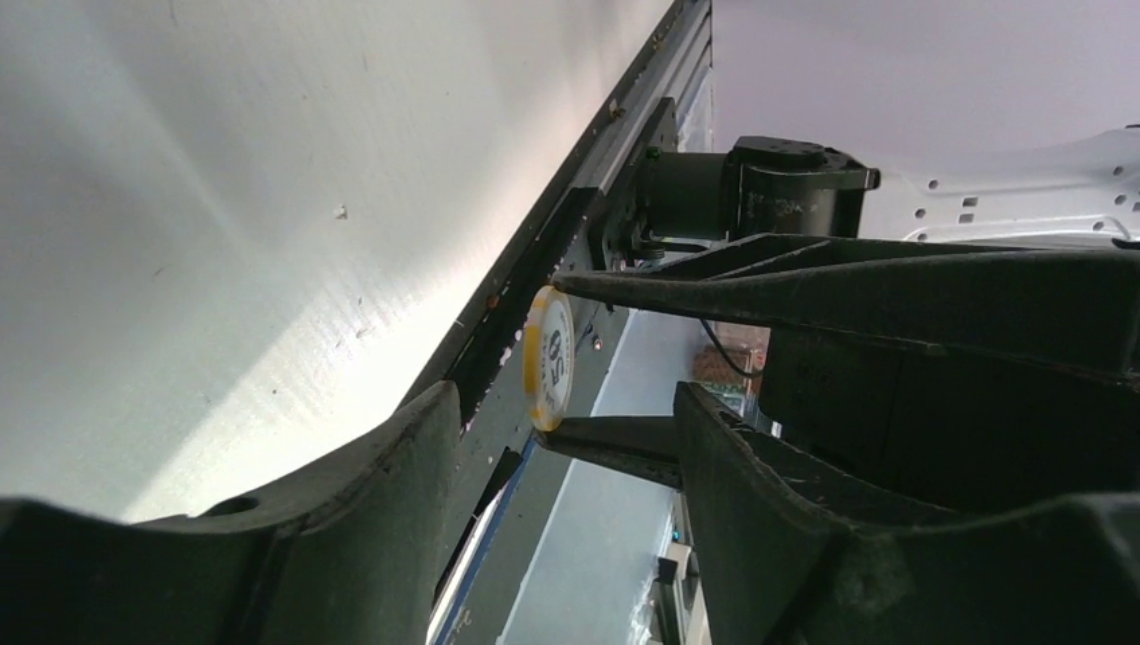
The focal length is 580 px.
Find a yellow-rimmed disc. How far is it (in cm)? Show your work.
Pixel: (547, 335)
Edge pixels: (548, 286), (548, 430)
Size in the image = 430 - 286 = 144 px
Real size ≈ 3.8 cm
Depth = focal length × real size / size in the image = 580 × 3.8 / 144 = 15.3 cm
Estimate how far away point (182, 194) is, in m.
0.127
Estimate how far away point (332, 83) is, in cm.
16.3
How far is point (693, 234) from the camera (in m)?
0.414
